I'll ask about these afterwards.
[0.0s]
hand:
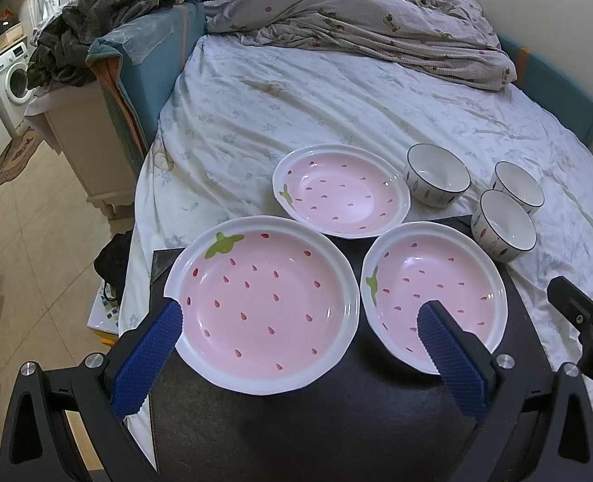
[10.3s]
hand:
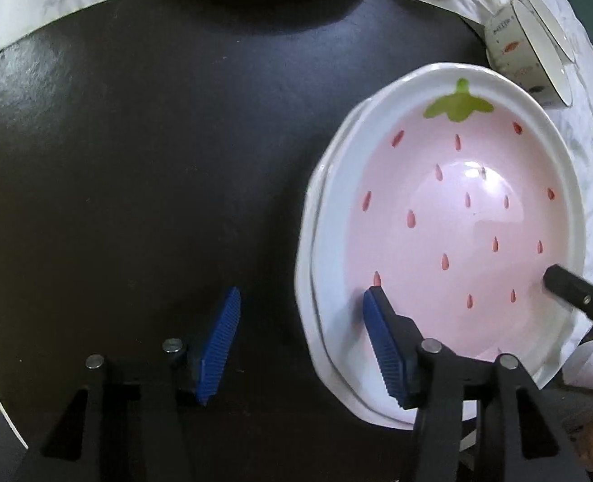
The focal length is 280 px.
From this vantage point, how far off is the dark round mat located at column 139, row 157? ~112 millimetres.
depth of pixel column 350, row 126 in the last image ~98 millimetres.
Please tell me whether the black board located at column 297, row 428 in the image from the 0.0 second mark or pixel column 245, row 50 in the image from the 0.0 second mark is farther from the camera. Pixel column 245, row 50 in the image from the 0.0 second mark.
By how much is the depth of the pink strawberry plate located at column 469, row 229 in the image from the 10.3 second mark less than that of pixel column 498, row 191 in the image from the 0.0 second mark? 209 millimetres.
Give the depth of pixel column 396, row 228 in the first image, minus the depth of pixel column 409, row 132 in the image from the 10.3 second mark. 217 millimetres.
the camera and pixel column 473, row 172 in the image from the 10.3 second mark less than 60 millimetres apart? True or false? False.
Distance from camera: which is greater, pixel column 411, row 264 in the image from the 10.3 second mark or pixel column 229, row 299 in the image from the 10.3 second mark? Pixel column 411, row 264 in the image from the 10.3 second mark.
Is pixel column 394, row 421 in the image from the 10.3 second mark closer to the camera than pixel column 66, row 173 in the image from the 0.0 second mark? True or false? True.
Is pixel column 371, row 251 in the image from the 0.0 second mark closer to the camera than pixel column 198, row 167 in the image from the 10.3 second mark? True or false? False.
